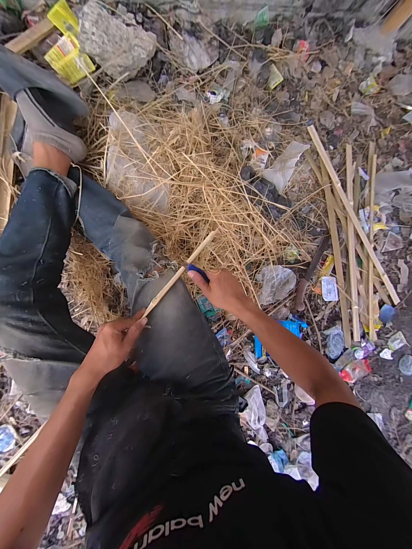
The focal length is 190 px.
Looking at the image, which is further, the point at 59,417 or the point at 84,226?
the point at 84,226

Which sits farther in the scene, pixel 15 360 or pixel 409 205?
pixel 409 205

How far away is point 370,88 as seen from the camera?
1.006 metres

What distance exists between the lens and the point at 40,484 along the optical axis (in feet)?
0.912

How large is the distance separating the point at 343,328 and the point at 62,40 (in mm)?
1482

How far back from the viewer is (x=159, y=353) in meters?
0.433

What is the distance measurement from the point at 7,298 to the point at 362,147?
1.451 m

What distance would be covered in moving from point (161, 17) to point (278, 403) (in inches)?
60.66

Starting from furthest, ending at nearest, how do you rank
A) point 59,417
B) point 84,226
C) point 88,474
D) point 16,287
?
point 84,226 > point 16,287 > point 88,474 > point 59,417

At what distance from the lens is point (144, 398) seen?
0.367m

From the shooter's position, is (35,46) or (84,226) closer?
(84,226)

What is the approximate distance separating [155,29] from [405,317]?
5.202ft

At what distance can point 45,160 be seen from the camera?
0.507 m

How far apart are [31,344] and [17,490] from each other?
216 mm

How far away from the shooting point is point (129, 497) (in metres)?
0.302

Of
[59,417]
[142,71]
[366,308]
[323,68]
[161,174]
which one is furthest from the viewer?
[323,68]

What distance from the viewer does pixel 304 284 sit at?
80.5 cm

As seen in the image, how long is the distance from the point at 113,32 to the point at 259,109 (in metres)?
0.588

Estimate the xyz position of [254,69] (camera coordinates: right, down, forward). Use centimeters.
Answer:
(21.0, -88.5, 82.5)

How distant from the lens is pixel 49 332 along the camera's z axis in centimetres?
40.2

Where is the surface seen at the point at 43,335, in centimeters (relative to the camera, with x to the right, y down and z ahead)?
(-33.5, 12.6, 39.4)

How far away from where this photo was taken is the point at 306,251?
0.846 m

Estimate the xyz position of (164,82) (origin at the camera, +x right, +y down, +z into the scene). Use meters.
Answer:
(-0.160, -0.749, 0.743)
